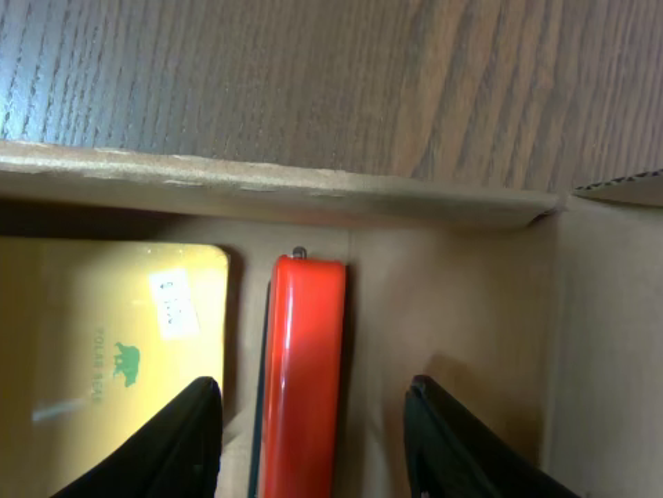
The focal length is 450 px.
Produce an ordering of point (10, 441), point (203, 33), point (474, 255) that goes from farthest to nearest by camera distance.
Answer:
point (203, 33), point (10, 441), point (474, 255)

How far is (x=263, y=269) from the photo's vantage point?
162 mm

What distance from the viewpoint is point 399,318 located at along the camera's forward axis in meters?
0.132

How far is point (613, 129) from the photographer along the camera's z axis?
0.207m

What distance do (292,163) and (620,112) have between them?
0.155 meters

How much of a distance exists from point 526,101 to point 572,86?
0.082 feet

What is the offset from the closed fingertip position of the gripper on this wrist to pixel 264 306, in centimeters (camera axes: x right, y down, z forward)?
(-1.9, -1.4, 6.8)

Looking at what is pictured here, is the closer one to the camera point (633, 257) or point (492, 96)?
point (633, 257)

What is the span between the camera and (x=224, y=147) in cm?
15.8

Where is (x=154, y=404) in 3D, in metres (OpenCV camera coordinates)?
(-0.057, 0.050, 0.142)

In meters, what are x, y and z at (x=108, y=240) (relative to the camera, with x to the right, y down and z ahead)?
(-0.075, -0.003, 0.146)

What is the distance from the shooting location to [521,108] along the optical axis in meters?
0.193

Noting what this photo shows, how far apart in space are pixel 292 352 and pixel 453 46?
0.137 m

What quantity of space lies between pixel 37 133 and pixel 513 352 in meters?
0.152

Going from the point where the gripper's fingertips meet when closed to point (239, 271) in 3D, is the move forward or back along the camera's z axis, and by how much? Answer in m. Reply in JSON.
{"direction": "forward", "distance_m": 0.065}

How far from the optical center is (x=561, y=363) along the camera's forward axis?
0.078 metres

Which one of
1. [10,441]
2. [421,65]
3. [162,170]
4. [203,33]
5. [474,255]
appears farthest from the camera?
[421,65]

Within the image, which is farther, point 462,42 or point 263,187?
point 462,42

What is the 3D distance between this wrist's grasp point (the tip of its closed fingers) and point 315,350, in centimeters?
4.3

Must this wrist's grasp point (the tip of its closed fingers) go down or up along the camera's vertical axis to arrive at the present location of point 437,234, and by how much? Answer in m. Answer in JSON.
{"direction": "up", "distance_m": 0.038}

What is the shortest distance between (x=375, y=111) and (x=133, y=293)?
0.110 metres

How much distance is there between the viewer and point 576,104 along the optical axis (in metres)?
0.201

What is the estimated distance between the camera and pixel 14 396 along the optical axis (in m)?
0.130

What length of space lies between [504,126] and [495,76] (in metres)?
0.021

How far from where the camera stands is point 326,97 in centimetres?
16.8

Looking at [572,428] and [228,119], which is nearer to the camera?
[572,428]

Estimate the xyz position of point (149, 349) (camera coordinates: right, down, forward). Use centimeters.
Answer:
(-5.9, 3.2, 14.1)
